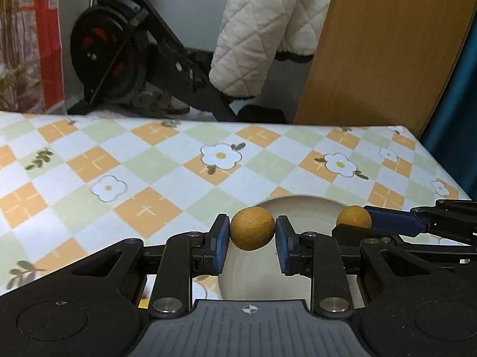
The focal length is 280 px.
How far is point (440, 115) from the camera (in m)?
0.545
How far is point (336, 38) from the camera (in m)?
0.540
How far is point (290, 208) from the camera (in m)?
0.303
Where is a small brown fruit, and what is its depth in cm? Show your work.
Pixel: (252, 228)
Endpoints: (252, 206), (252, 250)
Size in pixels = 250 - 206 = 44 px
Physical size ~ 2.5 cm
Depth = focal length * physical size / size in pixels = 280 * 2.5 / 44 = 15.9 cm
